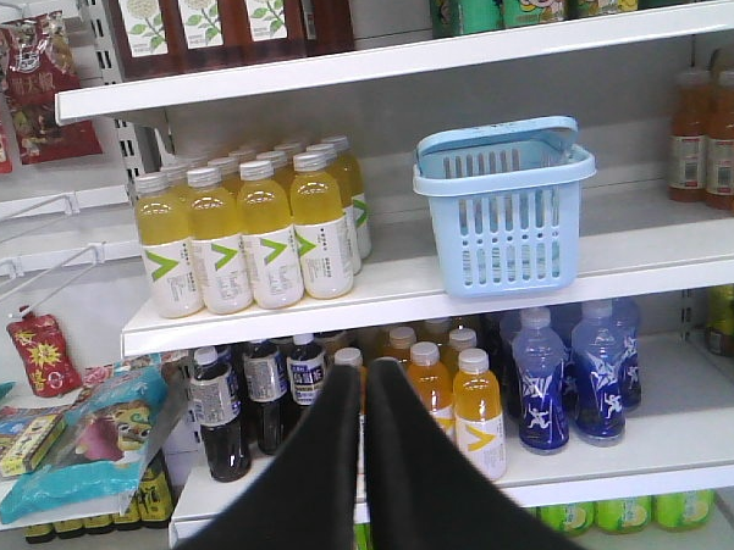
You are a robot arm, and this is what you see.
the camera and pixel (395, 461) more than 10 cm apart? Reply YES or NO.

NO

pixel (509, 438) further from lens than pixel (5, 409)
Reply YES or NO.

NO

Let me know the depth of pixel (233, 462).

Approximately 92.3 cm

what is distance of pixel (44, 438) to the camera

Approximately 95.4 cm

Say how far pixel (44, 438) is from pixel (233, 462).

Approximately 30.6 cm

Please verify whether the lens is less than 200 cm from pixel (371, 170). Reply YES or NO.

YES

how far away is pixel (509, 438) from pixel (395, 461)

Approximately 89.9 cm

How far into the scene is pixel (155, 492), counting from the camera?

Approximately 119.7 cm

